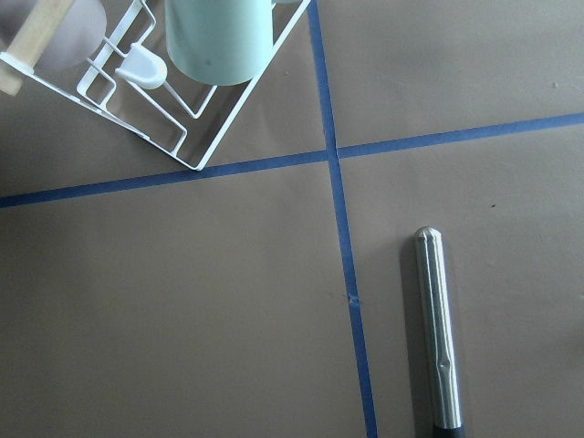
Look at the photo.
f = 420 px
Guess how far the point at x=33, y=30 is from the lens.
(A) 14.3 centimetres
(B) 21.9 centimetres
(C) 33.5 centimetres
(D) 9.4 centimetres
(B) 21.9 centimetres
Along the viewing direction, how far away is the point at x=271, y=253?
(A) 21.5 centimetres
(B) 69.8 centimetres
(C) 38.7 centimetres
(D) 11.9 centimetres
(C) 38.7 centimetres
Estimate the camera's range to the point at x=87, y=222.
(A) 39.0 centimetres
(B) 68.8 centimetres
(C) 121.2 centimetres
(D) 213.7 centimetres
(A) 39.0 centimetres
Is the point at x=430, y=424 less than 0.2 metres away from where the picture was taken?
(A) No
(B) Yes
(A) No
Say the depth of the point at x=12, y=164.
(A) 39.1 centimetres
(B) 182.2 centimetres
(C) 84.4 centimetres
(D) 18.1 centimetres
(A) 39.1 centimetres
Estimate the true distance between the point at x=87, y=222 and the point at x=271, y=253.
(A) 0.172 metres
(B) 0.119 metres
(A) 0.172 metres
